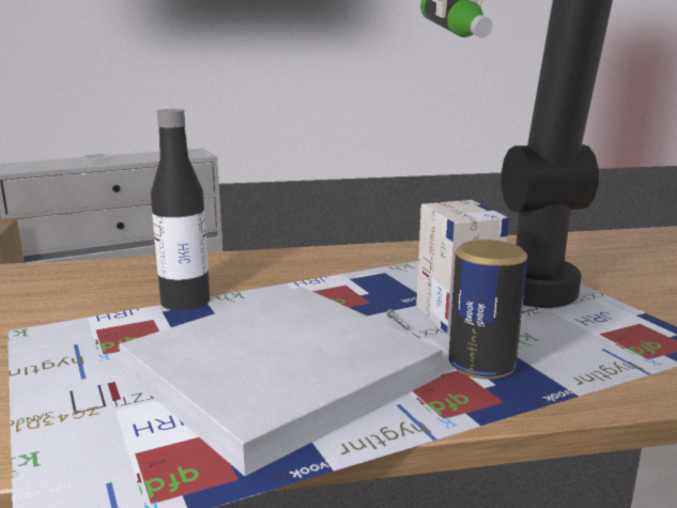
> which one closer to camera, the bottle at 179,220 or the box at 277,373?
The box.
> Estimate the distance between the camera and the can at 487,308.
0.605 m.
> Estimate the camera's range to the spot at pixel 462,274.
0.611 m.
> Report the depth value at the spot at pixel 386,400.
0.587 m.
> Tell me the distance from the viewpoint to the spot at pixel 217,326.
0.671 m.
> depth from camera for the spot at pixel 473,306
0.610 m.
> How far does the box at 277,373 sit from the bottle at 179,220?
0.252 m.
